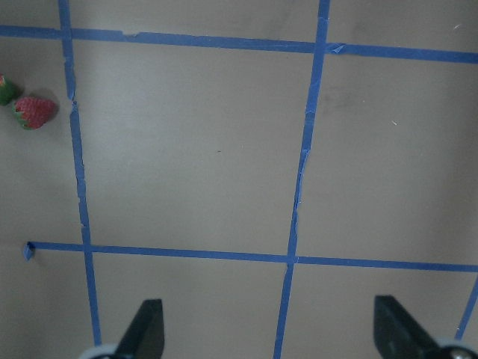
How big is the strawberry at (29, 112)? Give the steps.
Real span ≈ 3.7 cm
Endpoints: (17, 119), (52, 101)
Span in the image = sqrt((52 - 17)^2 + (119 - 101)^2) = 39 px
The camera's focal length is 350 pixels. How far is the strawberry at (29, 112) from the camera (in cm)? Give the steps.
Depth = focal length * real span / span in the image = 350 * 3.7 / 39 = 33.2 cm
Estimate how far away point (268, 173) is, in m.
0.380
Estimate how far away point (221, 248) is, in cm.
41.4
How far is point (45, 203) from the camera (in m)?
0.395
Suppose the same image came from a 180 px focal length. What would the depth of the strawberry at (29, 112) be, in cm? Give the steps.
Depth = focal length * real span / span in the image = 180 * 3.7 / 39 = 17.1 cm
